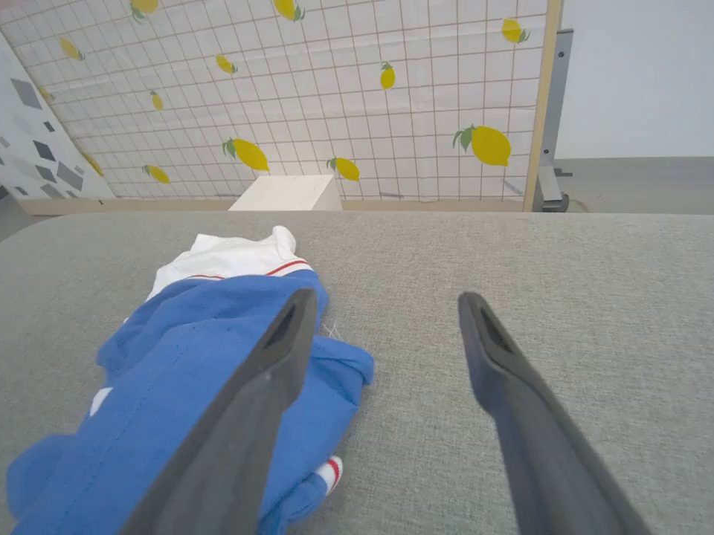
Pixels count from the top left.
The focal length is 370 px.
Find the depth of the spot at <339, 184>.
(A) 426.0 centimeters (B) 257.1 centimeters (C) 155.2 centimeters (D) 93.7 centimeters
(D) 93.7 centimeters

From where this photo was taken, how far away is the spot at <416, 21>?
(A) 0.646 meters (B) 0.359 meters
(A) 0.646 meters

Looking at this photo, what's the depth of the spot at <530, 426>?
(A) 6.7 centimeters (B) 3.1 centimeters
(A) 6.7 centimeters

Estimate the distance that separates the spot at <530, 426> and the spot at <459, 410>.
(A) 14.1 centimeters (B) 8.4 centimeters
(A) 14.1 centimeters

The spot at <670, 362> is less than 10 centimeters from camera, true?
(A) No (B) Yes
(A) No

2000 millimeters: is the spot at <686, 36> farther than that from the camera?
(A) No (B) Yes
(A) No

